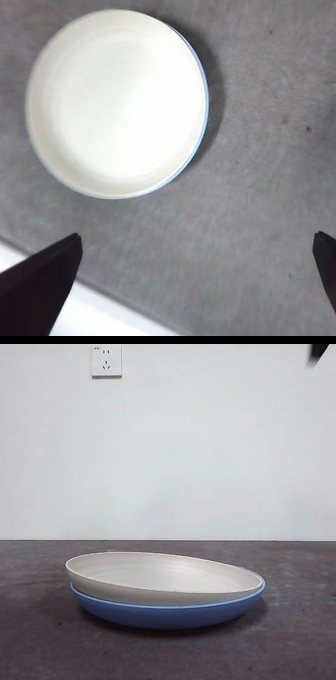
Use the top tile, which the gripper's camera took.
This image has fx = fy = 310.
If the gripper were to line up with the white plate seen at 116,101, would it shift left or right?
Left
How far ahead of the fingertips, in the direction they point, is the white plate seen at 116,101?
0.261m
